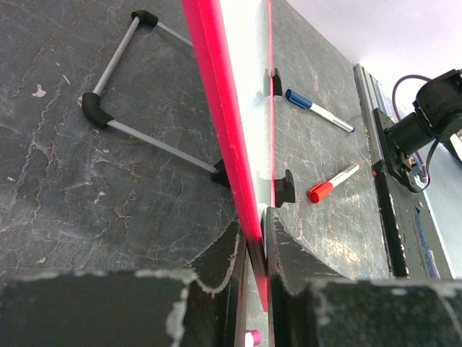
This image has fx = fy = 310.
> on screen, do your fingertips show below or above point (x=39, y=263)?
The fingertips appear above point (x=39, y=263) in the photo.
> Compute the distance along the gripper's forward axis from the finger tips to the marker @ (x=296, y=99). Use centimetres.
I'd say 25.8 centimetres.
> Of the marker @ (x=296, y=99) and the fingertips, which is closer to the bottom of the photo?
The fingertips are nearer the bottom of the photo than the marker @ (x=296, y=99).
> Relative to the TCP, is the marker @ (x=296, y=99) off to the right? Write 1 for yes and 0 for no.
1
